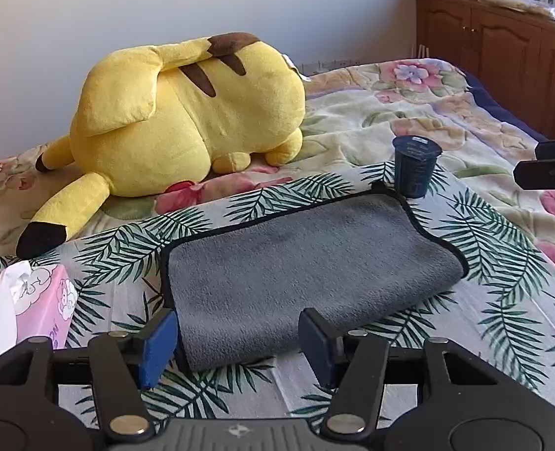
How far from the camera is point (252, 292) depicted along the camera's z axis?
34.8 centimetres

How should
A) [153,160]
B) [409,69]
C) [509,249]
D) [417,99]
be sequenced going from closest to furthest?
[509,249], [153,160], [417,99], [409,69]

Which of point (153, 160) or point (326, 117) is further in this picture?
point (326, 117)

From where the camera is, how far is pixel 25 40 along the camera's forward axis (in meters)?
1.079

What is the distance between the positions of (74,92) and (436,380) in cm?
162.2

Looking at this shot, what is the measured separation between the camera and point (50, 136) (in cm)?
136.3

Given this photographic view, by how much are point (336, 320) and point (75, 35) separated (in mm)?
1469

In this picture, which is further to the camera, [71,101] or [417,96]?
[71,101]

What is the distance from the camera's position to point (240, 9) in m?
1.349

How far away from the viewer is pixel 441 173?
529 millimetres

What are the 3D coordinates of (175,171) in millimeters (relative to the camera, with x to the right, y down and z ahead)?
(-149, -80, 526)

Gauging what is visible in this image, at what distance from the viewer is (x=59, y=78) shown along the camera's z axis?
123.7 centimetres

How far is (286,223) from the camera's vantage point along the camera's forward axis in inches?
17.06

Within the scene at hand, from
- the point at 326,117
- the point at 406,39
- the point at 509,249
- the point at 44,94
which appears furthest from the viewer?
the point at 406,39

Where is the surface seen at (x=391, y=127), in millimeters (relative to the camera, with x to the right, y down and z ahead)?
(231, -195, 692)

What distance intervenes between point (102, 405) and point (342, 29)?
5.893 ft

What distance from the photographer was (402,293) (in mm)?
322

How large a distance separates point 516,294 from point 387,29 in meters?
1.670

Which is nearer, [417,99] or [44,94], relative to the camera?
[417,99]

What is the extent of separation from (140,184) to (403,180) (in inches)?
14.59

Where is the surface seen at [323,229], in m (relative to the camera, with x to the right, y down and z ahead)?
(0.053, 0.005, 0.420)

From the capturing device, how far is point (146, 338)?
0.098m

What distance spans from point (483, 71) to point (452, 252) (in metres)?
1.416
